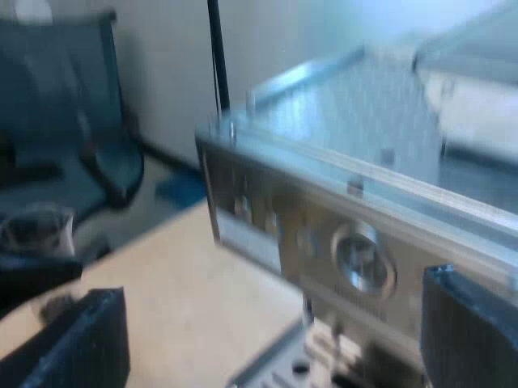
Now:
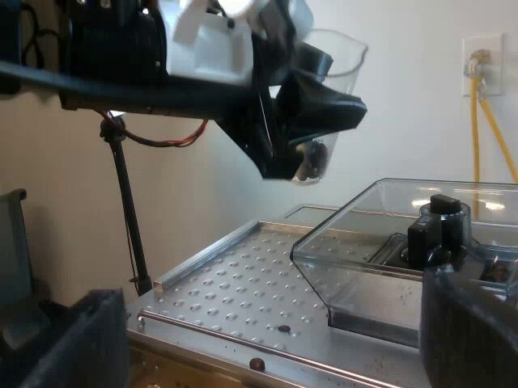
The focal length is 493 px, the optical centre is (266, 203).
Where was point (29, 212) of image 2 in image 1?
[120, 37]
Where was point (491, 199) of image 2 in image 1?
out of view
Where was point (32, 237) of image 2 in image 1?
[122, 66]
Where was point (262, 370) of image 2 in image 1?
[362, 190]
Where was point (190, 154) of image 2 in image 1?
out of view
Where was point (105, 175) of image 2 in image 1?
[193, 4]
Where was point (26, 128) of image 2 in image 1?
out of view
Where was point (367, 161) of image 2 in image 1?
[489, 1]
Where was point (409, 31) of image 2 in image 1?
out of view
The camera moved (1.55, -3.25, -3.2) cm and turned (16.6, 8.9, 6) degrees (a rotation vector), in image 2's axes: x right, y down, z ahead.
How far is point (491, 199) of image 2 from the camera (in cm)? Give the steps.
In image 1: out of view, so can't triangulate
Depth by eye ≈ 38.6 cm
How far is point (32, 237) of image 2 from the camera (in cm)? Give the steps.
In image 1: (122, 66)
Lens distortion: small
Corrected for the turn = (122, 66) rotated by (-16.6, -8.9, -6) degrees = (34, 229)
Shift in y = 229 - 237 = -8 px, too small to triangulate
Depth by eye ≈ 215.1 cm
